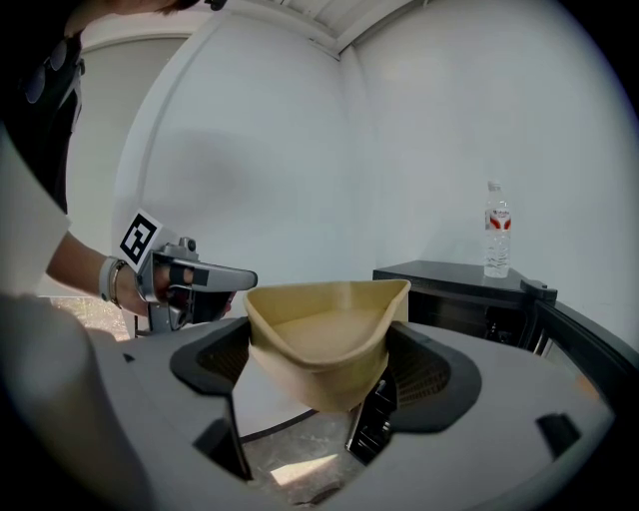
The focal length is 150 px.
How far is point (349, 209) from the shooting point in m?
0.76

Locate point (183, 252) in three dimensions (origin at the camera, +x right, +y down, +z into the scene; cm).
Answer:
(-19.7, 0.0, 17.4)

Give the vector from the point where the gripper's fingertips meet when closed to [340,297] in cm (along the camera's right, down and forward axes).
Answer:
(2.9, -0.4, 4.9)

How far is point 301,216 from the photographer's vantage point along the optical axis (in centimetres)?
61.1

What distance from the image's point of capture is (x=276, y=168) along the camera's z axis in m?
0.54

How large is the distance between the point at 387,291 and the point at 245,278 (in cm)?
16.6

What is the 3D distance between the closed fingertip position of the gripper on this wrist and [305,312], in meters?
0.03

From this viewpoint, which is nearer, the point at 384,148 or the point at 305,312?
the point at 305,312

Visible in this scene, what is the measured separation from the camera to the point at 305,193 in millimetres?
617

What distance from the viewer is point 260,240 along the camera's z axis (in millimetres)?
524

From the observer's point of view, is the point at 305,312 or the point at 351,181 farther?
the point at 351,181

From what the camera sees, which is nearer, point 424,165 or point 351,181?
point 424,165

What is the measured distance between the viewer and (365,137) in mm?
741

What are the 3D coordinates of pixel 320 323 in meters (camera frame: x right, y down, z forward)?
(0.001, 0.062, 0.123)

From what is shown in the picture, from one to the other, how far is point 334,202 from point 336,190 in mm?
66

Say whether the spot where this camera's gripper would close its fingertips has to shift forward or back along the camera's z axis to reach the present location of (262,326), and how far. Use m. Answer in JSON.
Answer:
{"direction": "back", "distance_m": 0.039}

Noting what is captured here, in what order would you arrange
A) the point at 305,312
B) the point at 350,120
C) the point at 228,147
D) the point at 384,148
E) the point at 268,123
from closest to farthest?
the point at 305,312 < the point at 228,147 < the point at 268,123 < the point at 384,148 < the point at 350,120

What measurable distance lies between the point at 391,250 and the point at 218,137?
875 mm

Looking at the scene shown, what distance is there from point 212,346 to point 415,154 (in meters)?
0.85

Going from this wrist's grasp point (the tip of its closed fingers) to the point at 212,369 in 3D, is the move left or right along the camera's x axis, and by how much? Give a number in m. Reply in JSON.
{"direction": "left", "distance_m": 0.038}

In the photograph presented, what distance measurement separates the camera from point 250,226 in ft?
1.65

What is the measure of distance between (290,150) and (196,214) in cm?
44.9

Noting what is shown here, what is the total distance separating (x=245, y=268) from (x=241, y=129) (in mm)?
538

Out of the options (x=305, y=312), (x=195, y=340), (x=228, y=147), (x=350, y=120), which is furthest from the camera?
(x=350, y=120)

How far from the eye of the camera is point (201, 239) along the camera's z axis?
0.41m

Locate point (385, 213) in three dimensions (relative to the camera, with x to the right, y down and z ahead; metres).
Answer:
(0.330, -0.196, 0.706)

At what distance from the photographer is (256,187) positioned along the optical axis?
504 millimetres
